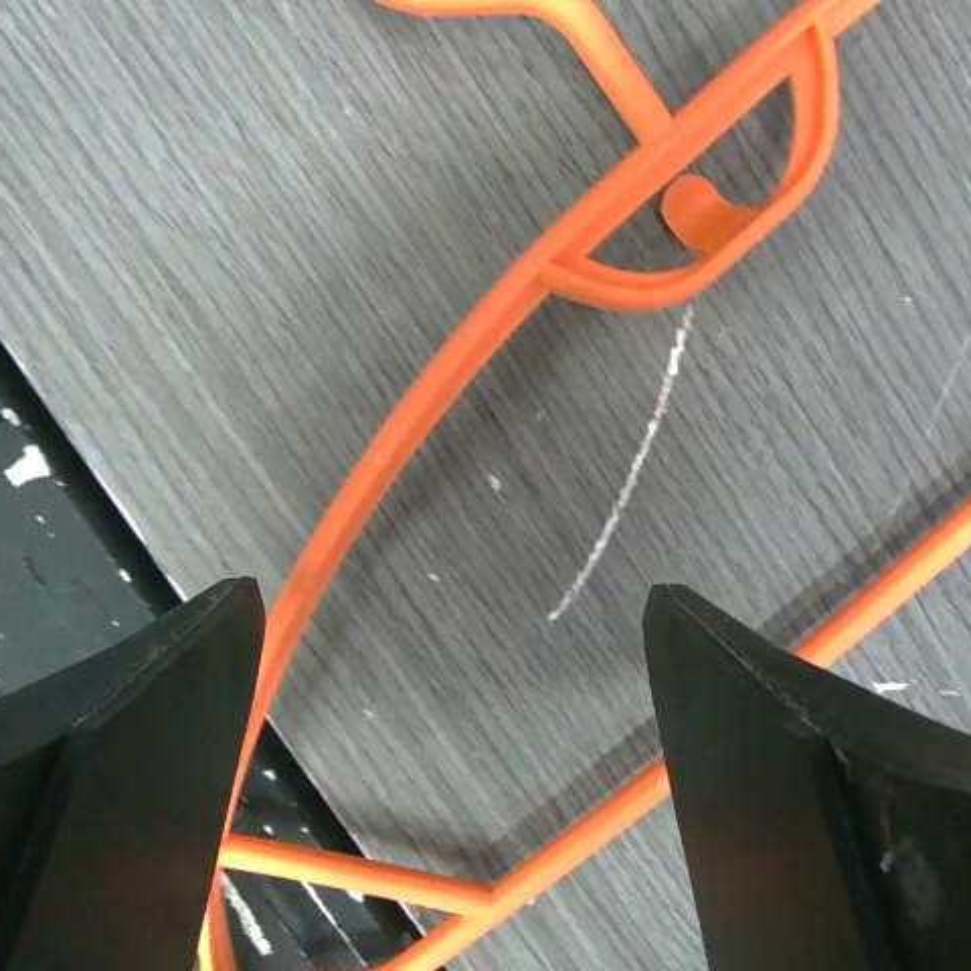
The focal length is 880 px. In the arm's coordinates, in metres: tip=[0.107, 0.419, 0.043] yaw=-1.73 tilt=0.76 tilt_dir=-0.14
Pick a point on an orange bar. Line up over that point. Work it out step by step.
Orange bar: pixel (251, 854)
Where the gripper would land: (452, 568)
Offset right in the image ≈ -0.042 m
Offset up in the image ≈ -0.058 m
Image right, in the arm's axes = (cos(yaw), sin(yaw)) = (cos(-1.73), sin(-1.73)) = (-0.159, -0.987)
Image up, in the arm's axes = (-sin(yaw), cos(yaw)) = (0.987, -0.159)
Move = offset right · image right + offset up · image up = -0.042 · (-0.159, -0.987) + (-0.058) · (0.987, -0.159) = (-0.051, 0.051) m
Target = tip + move = (0.107, 0.419) + (-0.051, 0.051) = (0.056, 0.470) m
Distance to move = √((-0.051)² + 0.051²) = 0.072 m
Lined up before moving (within 0.02 m)? 0.072 ≥ 0.02, so no
